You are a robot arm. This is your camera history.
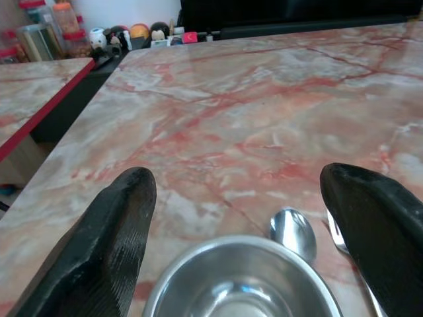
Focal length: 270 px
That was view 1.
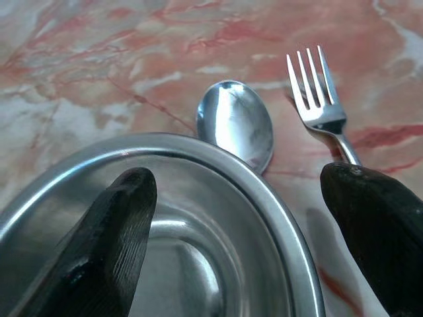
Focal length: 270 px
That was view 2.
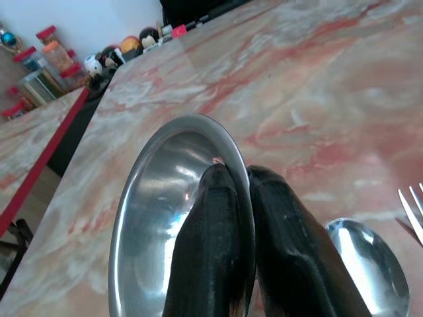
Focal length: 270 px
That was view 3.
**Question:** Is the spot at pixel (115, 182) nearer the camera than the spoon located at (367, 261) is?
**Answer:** No

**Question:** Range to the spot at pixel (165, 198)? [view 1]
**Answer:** Depth: 30.1 centimetres.

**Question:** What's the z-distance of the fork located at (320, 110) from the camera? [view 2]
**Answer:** 14.8 centimetres, roughly.

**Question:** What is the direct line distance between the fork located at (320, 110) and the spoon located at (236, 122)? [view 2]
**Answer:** They're about 5.0 centimetres apart.

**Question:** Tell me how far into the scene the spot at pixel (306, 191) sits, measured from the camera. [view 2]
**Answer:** Looks like 12.9 centimetres.

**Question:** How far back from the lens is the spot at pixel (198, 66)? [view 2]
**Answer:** Somewhere near 19.4 centimetres.

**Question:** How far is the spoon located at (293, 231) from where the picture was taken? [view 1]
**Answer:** It's about 22.9 centimetres away.

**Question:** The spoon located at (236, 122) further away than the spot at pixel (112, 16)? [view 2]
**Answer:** No

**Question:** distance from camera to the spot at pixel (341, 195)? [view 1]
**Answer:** About 8.8 centimetres from the camera.

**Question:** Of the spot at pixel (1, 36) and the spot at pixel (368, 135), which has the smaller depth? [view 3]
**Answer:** The spot at pixel (368, 135) is nearer the lens.

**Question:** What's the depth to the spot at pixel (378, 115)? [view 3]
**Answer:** Somewhere near 23.5 centimetres.

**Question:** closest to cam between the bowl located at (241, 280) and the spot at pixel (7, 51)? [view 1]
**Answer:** The bowl located at (241, 280) is closer to the camera.

